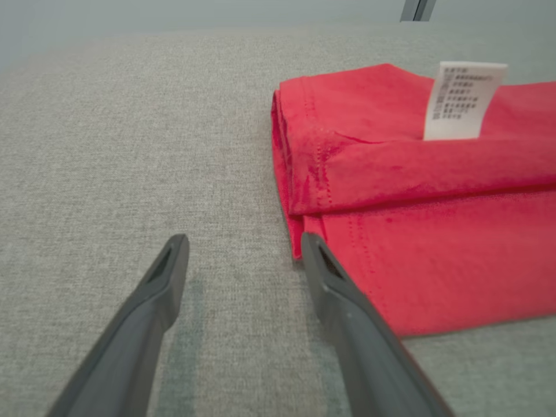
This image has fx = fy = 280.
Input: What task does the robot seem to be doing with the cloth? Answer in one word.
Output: Folding
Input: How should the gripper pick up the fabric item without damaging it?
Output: Pinch a folded edge gently.
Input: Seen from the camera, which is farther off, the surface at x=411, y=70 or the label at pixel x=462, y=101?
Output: the surface at x=411, y=70
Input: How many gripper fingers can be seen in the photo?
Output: Two gripper fingers can be seen.
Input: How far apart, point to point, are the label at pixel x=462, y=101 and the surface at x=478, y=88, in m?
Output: about 0.007 m
